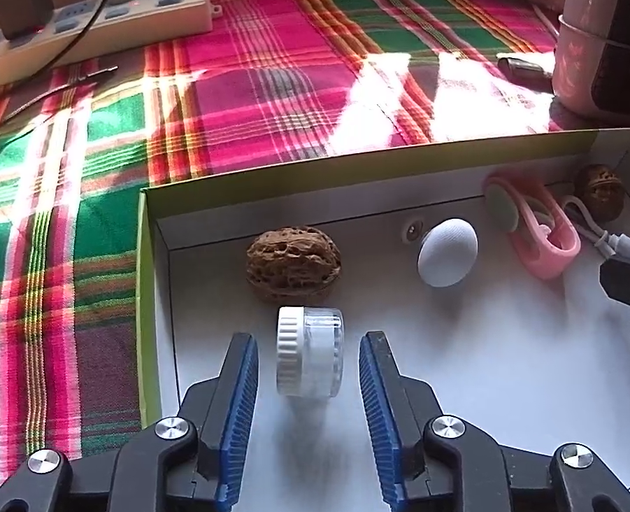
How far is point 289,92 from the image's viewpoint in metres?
0.23

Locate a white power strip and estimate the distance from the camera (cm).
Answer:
(139,19), 25.4 cm

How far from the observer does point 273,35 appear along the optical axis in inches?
10.86

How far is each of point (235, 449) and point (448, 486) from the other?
4.3 cm

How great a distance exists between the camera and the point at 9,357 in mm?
136

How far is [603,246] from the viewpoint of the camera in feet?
0.54

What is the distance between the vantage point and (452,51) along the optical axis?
27.3 centimetres

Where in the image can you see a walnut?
[294,263]

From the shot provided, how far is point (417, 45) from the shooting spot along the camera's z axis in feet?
0.90

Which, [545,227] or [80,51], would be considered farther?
[80,51]

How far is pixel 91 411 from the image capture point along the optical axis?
12.8 cm

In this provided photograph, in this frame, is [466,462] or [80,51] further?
[80,51]

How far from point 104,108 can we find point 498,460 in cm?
25.4

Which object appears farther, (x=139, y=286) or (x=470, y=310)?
(x=470, y=310)

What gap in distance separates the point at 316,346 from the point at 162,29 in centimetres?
26.2

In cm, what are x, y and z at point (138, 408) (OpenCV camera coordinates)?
(-5.9, 5.2, 13.0)

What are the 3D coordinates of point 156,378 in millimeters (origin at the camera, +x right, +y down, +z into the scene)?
(-44, 35, 112)

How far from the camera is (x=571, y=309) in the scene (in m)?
0.15

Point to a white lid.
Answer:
(310, 350)

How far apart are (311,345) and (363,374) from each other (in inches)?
0.65
